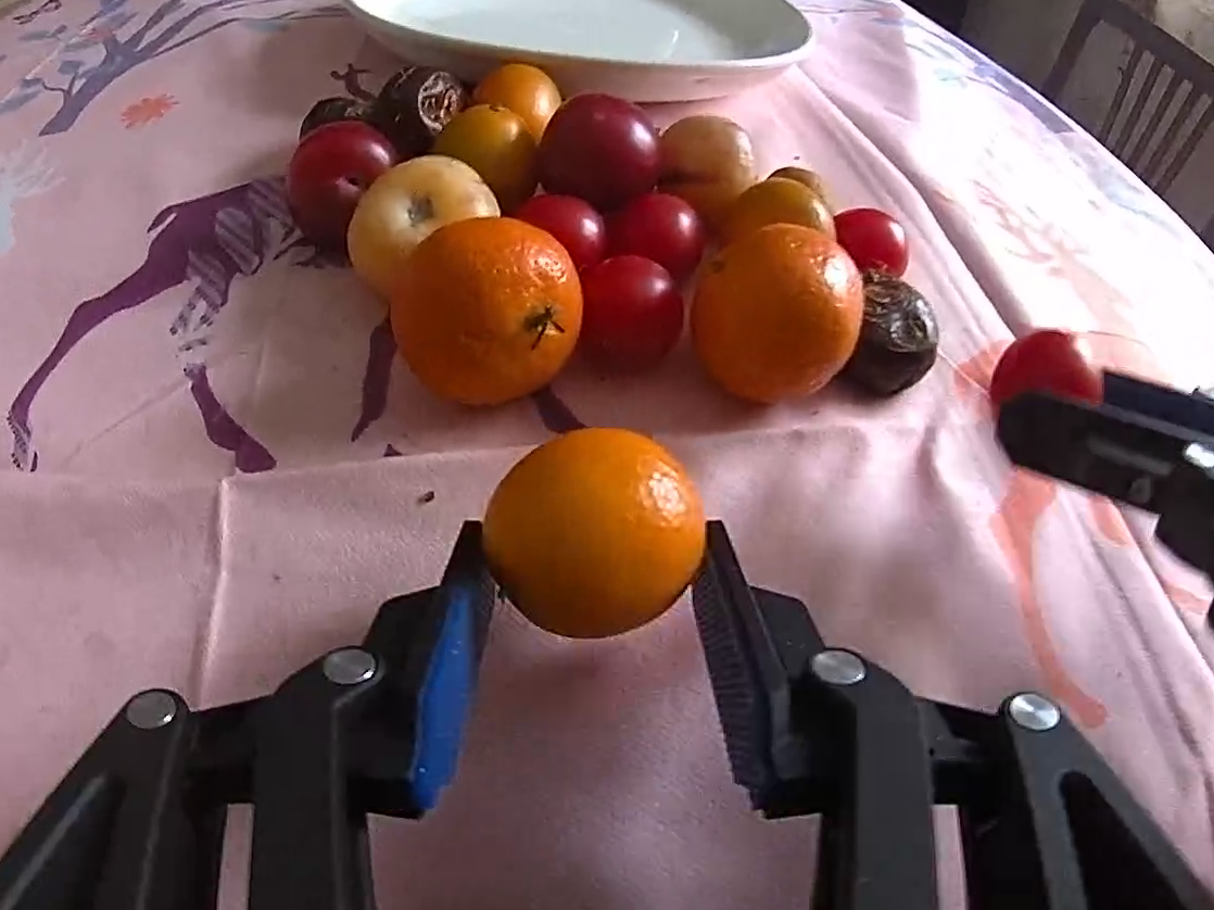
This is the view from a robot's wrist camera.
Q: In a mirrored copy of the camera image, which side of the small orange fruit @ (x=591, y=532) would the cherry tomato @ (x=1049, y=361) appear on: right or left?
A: left
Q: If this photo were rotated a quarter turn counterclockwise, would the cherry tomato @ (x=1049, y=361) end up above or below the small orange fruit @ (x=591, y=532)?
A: above
